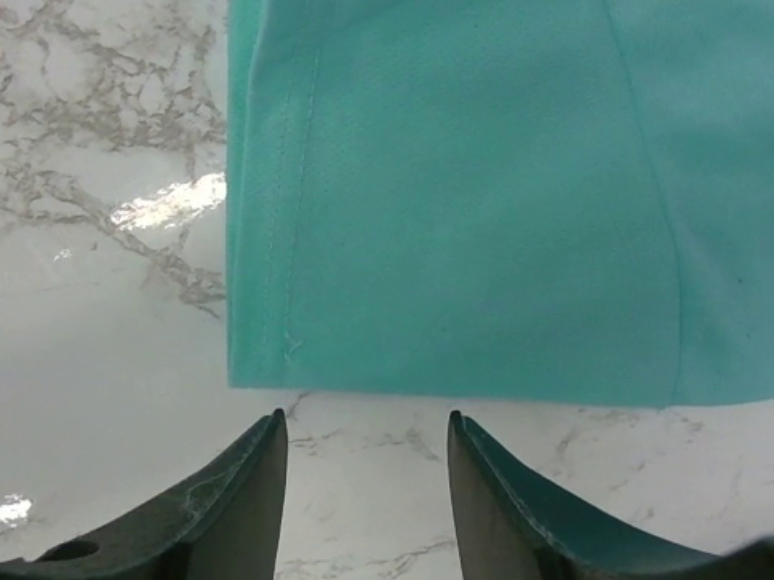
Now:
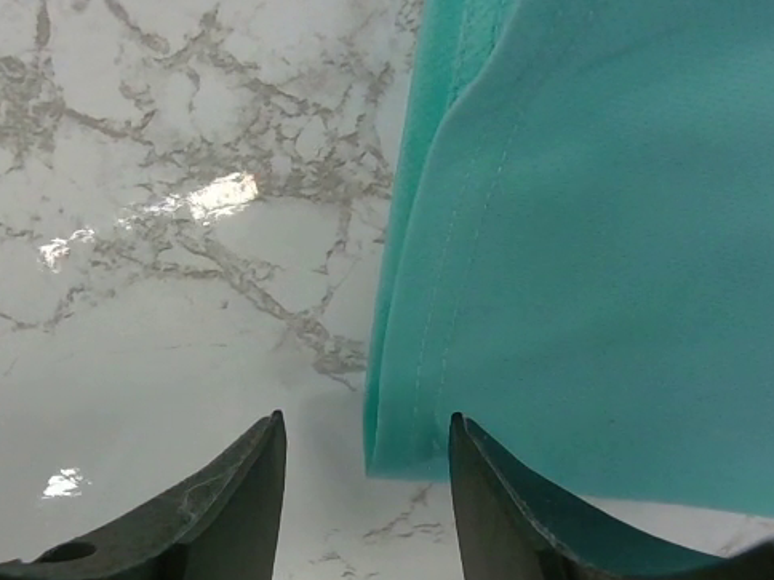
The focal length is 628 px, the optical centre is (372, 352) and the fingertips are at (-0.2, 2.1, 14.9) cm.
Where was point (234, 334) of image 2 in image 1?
[106, 273]
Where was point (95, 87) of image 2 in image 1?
out of view
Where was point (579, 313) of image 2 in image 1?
[400, 234]
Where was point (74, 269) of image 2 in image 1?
out of view
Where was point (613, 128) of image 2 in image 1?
[400, 71]
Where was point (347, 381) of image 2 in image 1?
[211, 309]
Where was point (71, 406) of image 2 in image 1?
out of view
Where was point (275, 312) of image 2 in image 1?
[140, 250]
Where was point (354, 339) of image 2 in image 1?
[212, 270]
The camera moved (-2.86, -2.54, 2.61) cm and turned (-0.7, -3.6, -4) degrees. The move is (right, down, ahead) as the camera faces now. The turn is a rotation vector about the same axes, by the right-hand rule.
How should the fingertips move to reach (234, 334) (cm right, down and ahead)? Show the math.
Same point in image 1: (106, 273)
Lens distortion: small
With the camera's turn undone = (106, 273) rotated by (0.7, 3.6, 4) degrees = (157, 251)
Shift in y = 251 - 334 = -83 px
Pixels from centre = 251 - 352 = -101 px
Depth = (focal length × move down - pixels from centre × move ahead) / shift = (628 × (-2.54) - (-101) × 2.61) / (-83) = (-1595.12 - (-263.61)) / (-83) = -1331.51 / (-83) = 16.0 cm
Right of the camera = (x - centre x) × depth / focal length = (234 - 372) × 16.0 / 628 = -3.5 cm
Down from the camera = (y - centre y) × depth / focal length = (334 - 352) × 16.0 / 628 = -0.5 cm
From the fingertips = (right, down, depth) - fingertips = (-3.5, -0.5, 16.0) - (-0.2, 2.1, 14.9) = (-3.3, -2.6, 1.1) cm
Is that point where the fingertips would close? no
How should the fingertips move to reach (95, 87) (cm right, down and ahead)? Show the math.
Same point in image 1: out of view, so can't triangulate
Estimated depth ≈ 13.3 cm
Right of the camera ≈ -6.0 cm
Down from the camera ≈ -5.7 cm
From the fingertips = (right, down, depth) - fingertips = (-6.0, -5.7, 13.3) - (-0.2, 2.1, 14.9) = (-5.8, -7.8, -1.6) cm
Is that point where the fingertips would close? no
